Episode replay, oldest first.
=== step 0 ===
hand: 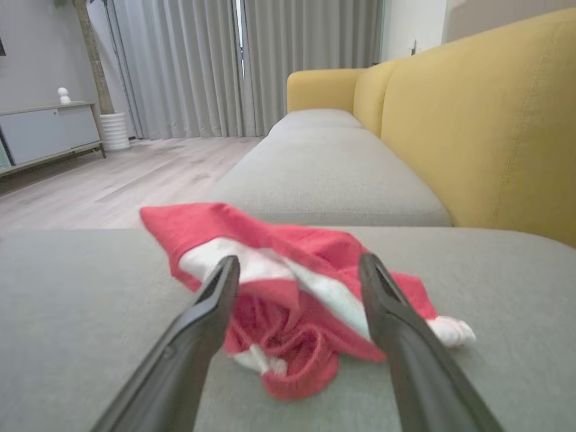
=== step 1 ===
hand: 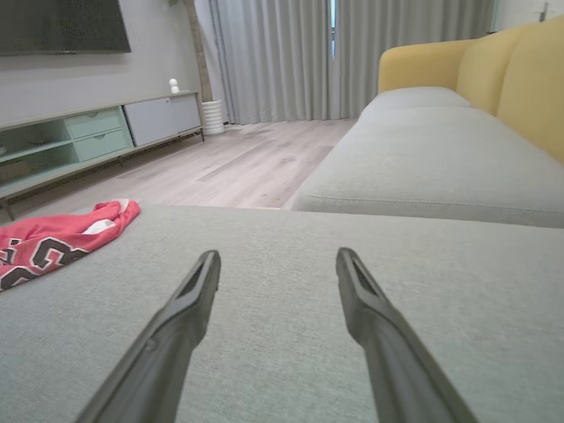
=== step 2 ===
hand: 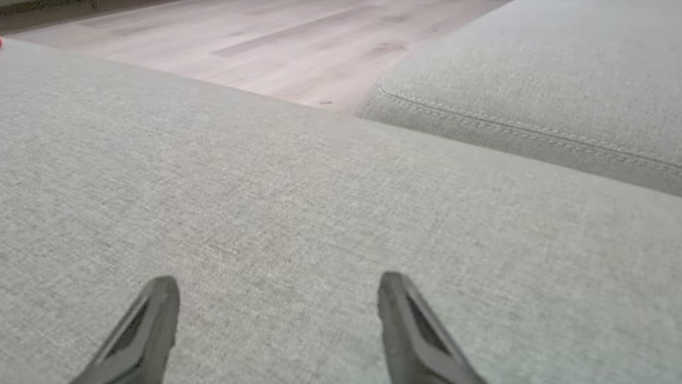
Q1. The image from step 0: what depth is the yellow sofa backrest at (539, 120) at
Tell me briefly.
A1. About 46 centimeters from the camera.

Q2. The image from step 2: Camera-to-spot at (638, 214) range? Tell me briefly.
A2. Its depth is about 21 centimeters.

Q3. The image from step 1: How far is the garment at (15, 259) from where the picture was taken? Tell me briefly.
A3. It's about 33 centimeters away.

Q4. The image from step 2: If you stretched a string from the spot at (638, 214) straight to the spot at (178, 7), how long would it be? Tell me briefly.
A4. 252 centimeters or so.

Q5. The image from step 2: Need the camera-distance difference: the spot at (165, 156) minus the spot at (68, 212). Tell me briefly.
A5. The spot at (165, 156) is 5 centimeters farther back.

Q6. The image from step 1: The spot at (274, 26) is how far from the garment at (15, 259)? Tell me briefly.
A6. My estimate is 381 centimeters.

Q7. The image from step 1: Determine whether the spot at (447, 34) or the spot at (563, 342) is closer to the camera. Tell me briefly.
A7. the spot at (563, 342)

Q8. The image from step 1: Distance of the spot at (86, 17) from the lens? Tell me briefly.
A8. It's about 214 centimeters away.

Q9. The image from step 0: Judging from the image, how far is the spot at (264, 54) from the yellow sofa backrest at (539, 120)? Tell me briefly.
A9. It's about 340 centimeters.

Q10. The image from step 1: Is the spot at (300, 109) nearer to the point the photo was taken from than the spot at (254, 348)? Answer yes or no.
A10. No

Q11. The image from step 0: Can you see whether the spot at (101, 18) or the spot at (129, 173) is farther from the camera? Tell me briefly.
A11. I think the spot at (101, 18).

